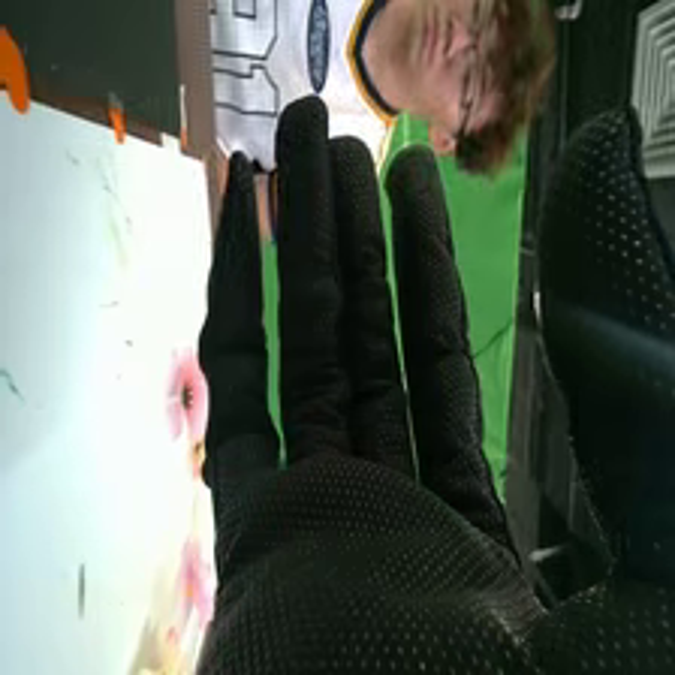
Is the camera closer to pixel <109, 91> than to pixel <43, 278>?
No
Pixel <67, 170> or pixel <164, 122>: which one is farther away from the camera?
Pixel <164, 122>
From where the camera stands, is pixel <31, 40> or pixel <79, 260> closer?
Pixel <31, 40>
